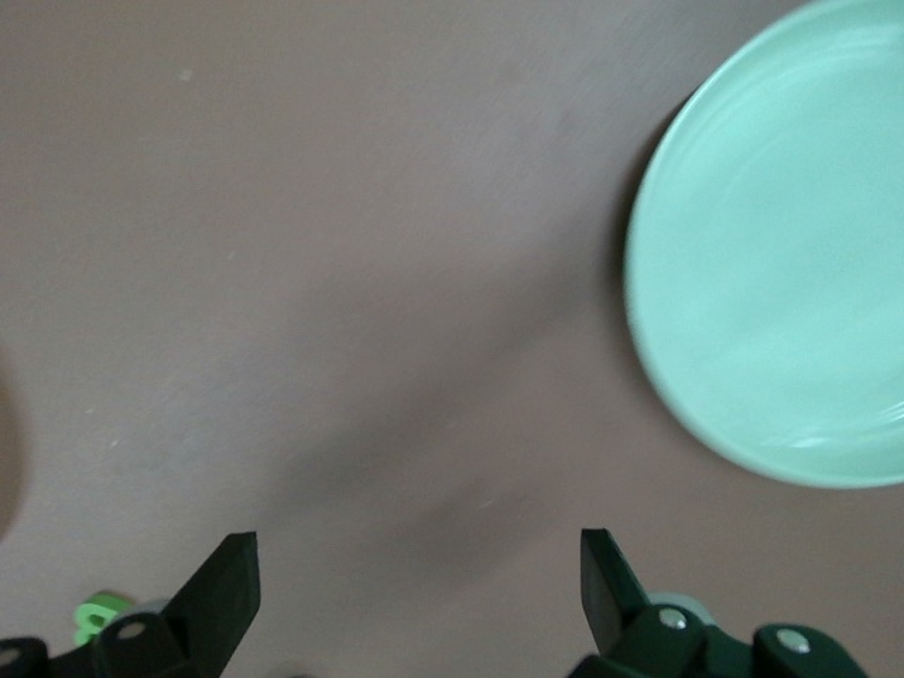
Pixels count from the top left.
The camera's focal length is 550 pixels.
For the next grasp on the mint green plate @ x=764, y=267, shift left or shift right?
right

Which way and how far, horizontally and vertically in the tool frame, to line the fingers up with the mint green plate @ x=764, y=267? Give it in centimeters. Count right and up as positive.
14.9, 8.3

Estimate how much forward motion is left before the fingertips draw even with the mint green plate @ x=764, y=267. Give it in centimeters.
8.6

